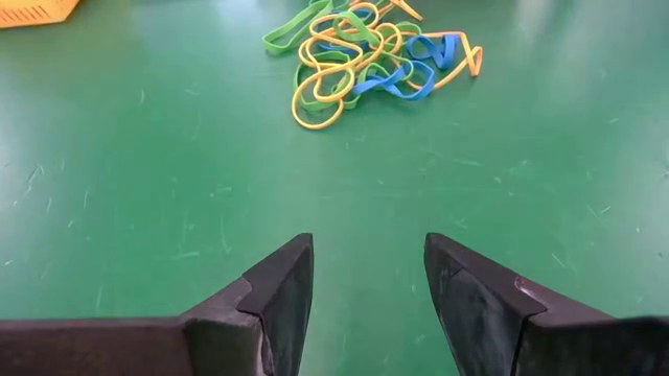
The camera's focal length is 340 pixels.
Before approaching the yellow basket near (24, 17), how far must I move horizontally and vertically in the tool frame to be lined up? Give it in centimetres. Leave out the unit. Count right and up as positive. -31.3, 10.3
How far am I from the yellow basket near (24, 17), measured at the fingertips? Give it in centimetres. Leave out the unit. 42.2
